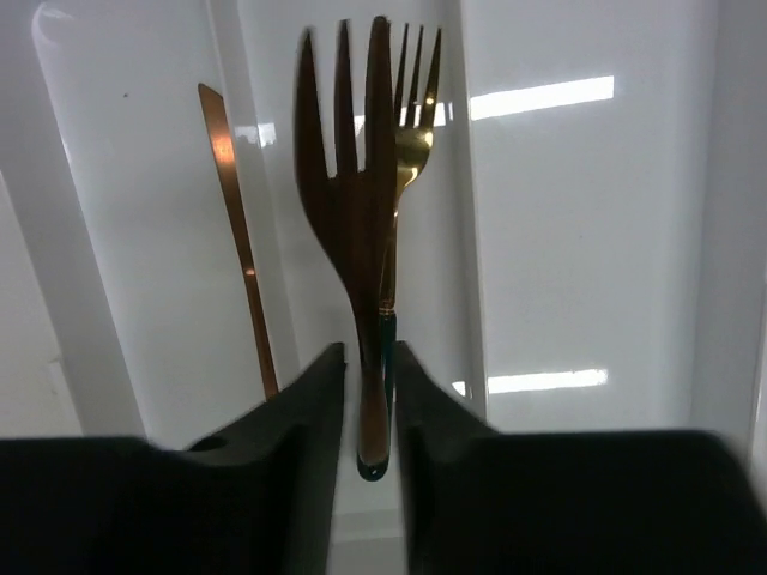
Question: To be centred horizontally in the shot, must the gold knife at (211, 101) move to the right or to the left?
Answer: Right

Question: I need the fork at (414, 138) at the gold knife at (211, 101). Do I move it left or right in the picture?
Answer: Left

